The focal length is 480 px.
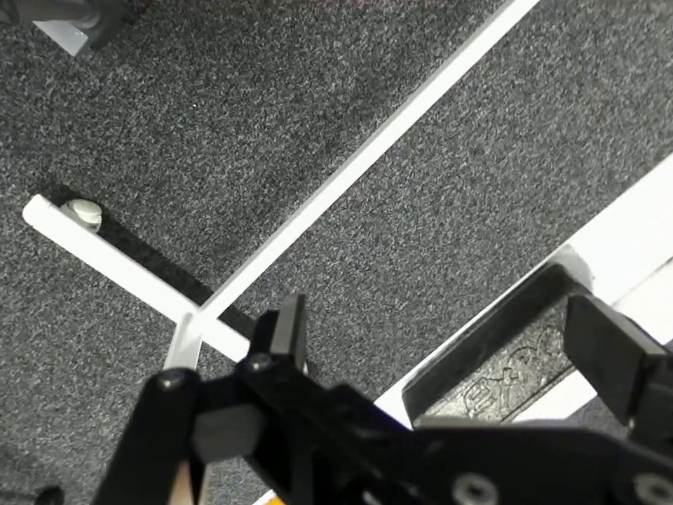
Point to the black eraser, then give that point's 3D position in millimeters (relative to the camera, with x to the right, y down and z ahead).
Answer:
(508, 372), at (99, 68, 274)

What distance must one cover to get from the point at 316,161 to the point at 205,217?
0.271m

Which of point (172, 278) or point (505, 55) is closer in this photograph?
point (505, 55)

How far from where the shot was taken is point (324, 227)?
109.5cm

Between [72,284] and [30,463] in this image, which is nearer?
[72,284]

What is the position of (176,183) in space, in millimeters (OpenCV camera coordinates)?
(-335, -145, 1008)

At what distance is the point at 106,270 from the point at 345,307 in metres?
0.544

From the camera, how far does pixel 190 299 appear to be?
40.67 inches

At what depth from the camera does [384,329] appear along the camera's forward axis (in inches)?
48.61

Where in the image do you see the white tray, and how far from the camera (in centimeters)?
[627,231], 27.5 centimeters

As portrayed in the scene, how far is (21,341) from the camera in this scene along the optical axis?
111.6 cm

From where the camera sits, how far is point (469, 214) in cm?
112.9

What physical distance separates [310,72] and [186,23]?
24.2cm

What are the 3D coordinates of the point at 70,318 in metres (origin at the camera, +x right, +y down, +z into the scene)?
(-0.611, 0.152, 1.109)

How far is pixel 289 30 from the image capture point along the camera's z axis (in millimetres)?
915

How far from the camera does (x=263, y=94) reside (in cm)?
95.7

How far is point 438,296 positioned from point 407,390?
94.2 cm

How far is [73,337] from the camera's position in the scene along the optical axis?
1128mm

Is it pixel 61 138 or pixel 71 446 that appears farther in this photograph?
pixel 71 446
